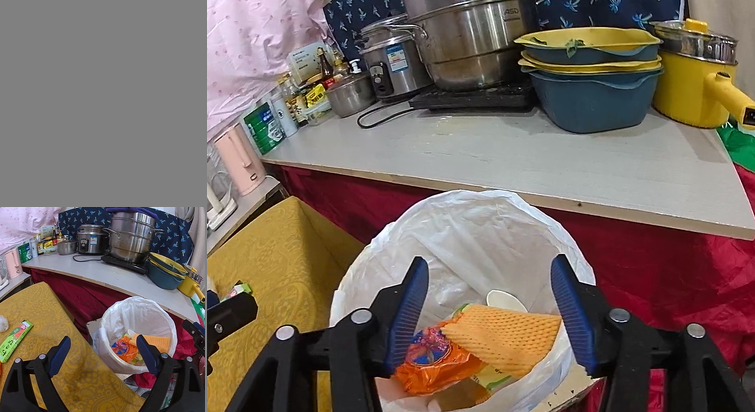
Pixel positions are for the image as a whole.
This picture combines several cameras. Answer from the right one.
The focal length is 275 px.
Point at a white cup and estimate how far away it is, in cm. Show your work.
Pixel: (506, 301)
Edge pixels: (486, 296), (522, 303)
Size in the image = sqrt((522 - 486)^2 + (303 - 296)^2) = 37 px
True size: about 5.4 cm
Distance from the camera = focal length * true size / size in the image = 275 * 5.4 / 37 = 40.1 cm
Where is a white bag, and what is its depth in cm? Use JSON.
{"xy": [417, 247], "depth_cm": 33.1}
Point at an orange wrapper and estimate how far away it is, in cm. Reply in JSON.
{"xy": [439, 362], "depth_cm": 26.4}
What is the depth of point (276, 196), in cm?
67.8
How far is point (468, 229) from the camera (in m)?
0.343
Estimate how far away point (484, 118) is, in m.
0.504
